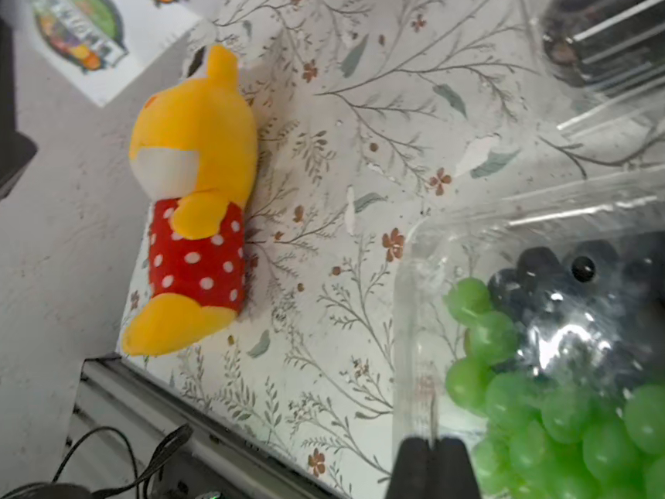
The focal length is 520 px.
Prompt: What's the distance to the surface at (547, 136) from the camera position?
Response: 23.9 cm

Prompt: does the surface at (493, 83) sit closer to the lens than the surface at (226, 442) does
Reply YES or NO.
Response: YES

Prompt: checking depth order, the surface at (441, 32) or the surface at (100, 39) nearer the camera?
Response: the surface at (100, 39)

